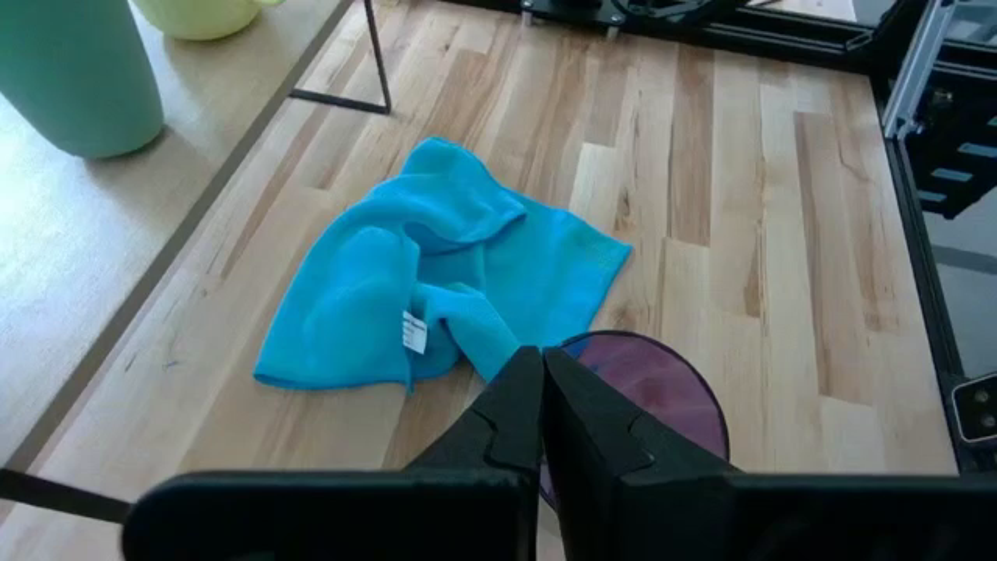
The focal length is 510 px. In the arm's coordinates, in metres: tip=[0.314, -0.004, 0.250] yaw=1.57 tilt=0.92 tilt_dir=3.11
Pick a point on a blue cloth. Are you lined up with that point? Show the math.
Blue cloth: at (447, 250)
Going straight down, the gripper lands at: (505, 532)
Error right in the picture ≈ -0.048 m
Error up in the picture ≈ 0.206 m
Picture right, in the arm's axes = (cos(yaw), sin(yaw)) = (cos(1.57), sin(1.57)) = (0.001, 1.000)
Picture up, in the arm's axes = (-sin(yaw), cos(yaw)) = (-1.000, 0.001)
Move = error right × picture right + error up × picture up = -0.048 × (0.001, 1.000) + 0.206 × (-1.000, 0.001) = (-0.206, -0.048) m
Target = tip + move = (0.314, -0.004) + (-0.206, -0.048) = (0.108, -0.052) m
Length of the move = √((-0.206)² + (-0.048)²) = 0.212 m
Lined up (within 0.02 m)? 0.212 ≥ 0.02, so no
